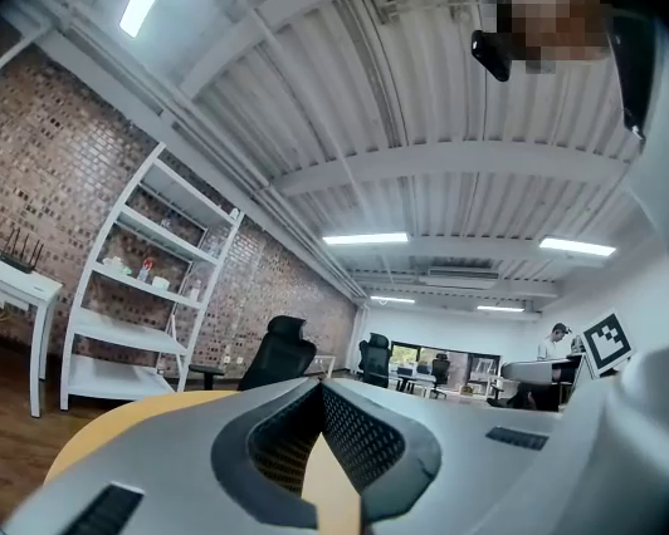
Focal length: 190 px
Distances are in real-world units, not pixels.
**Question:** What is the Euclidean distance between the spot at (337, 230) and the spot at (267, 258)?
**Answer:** 140 cm

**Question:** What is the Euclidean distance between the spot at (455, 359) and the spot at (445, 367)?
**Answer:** 59 cm

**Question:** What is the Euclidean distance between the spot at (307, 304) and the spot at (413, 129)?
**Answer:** 339 cm

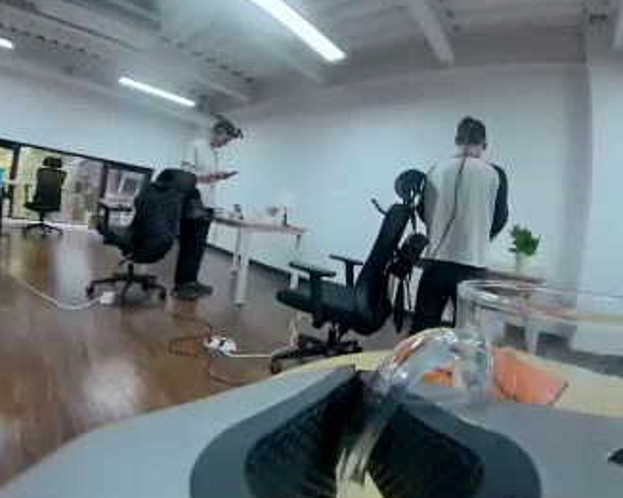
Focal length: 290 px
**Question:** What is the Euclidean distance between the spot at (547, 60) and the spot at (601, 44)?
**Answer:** 49 cm

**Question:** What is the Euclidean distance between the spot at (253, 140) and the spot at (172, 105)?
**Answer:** 164 cm

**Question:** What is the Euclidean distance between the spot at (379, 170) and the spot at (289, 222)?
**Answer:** 142 cm

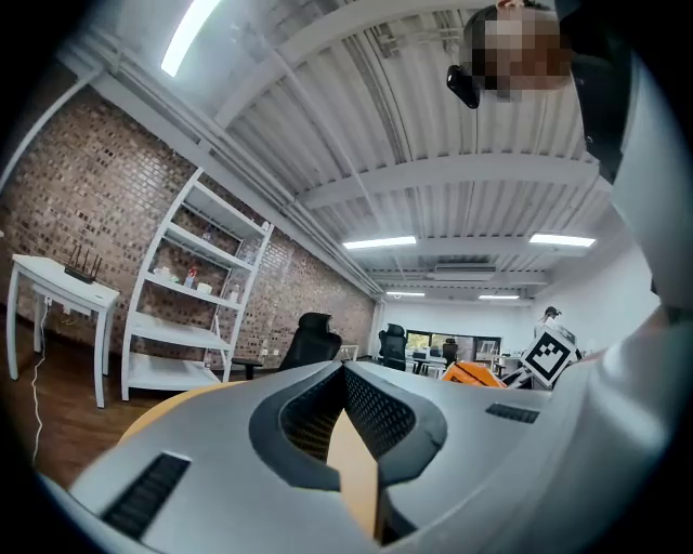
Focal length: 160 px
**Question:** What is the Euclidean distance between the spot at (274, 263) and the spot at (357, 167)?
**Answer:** 186 cm

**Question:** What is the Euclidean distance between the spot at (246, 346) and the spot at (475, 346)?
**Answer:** 646 cm

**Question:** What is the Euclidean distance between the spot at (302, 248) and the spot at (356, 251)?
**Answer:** 130 cm

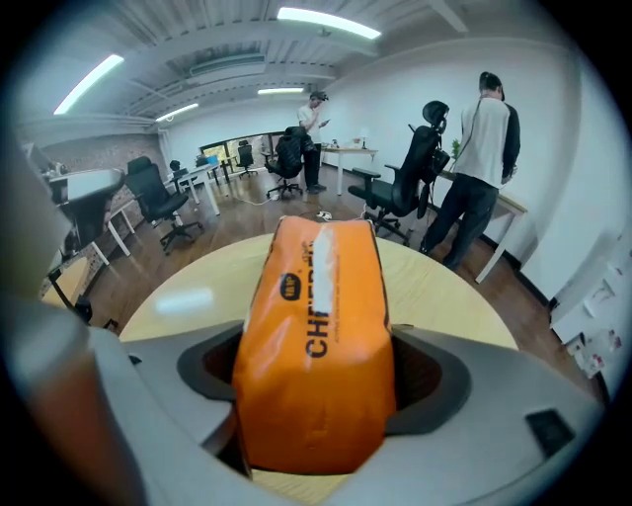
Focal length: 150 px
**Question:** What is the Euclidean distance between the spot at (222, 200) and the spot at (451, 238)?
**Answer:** 391 cm

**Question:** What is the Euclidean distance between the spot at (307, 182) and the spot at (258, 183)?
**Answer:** 164 cm

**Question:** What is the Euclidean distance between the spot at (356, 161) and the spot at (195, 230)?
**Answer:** 374 cm

